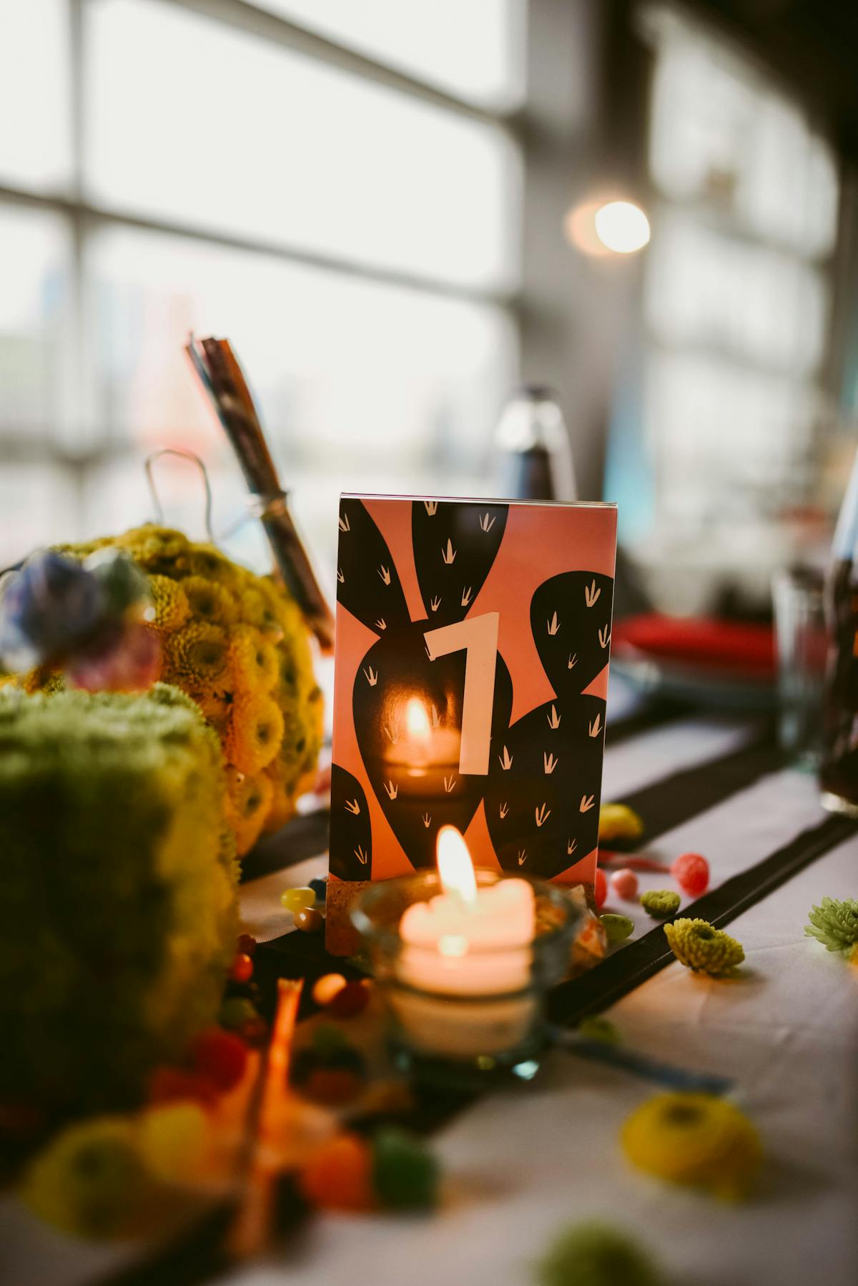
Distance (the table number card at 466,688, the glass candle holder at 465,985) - 13.2 centimetres
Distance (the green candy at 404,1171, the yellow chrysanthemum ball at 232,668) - 23.0 centimetres
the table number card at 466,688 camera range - 51.4 centimetres
